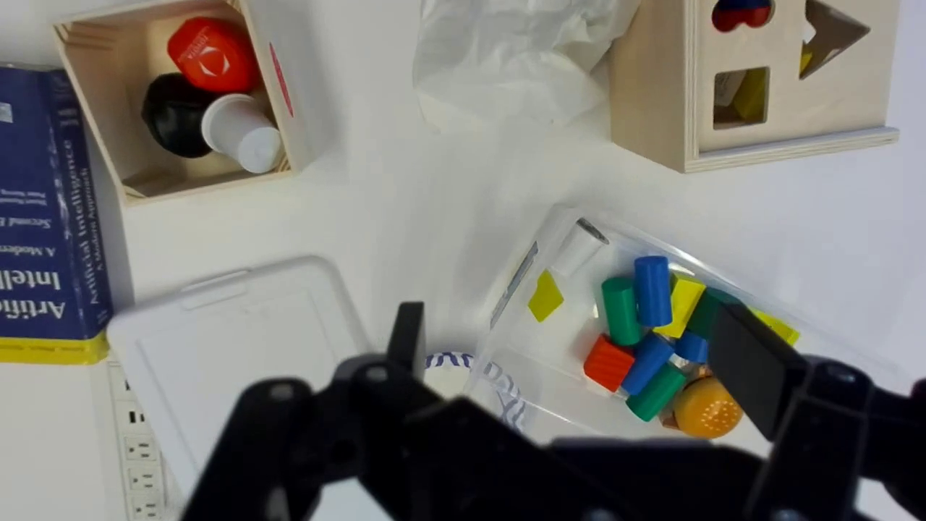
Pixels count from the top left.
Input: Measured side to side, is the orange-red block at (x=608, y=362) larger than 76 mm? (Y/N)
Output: N
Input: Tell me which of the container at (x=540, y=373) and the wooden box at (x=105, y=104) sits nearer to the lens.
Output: the wooden box
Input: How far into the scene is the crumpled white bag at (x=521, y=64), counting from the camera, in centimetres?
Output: about 38.8 cm
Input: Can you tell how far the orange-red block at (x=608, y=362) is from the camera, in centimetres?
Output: about 51.2 cm
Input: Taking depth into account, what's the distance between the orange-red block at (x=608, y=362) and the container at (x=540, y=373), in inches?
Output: about 2.8 in
